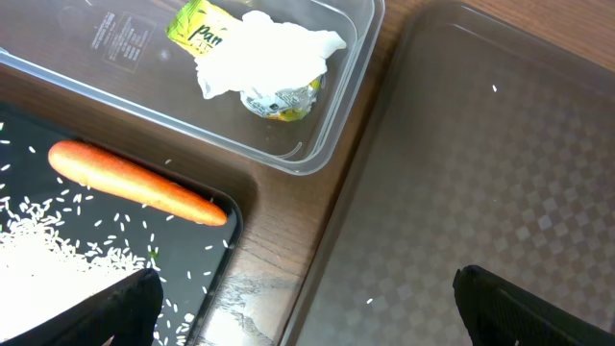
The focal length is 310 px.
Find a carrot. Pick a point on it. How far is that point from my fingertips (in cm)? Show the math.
Where the fingertips would meet: pixel (306, 284), depth ≈ 9.5 cm
Carrot: pixel (88, 164), depth ≈ 22.9 cm
Ahead = object depth - fingertip depth = 22.9 - 9.5 = 13.4 cm
Right of the fingertips ≈ -16.3 cm
Down from the fingertips ≈ -4.0 cm
Total distance = sqrt(ahead^2 + right^2 + down^2) = sqrt(13.4^2 + (-16.3)^2 + (-4.0)^2) = 21.5 cm
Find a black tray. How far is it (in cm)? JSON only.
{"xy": [183, 238], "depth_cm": 25.6}
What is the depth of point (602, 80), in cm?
31.0
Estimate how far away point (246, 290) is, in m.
0.261
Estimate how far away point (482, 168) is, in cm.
28.9
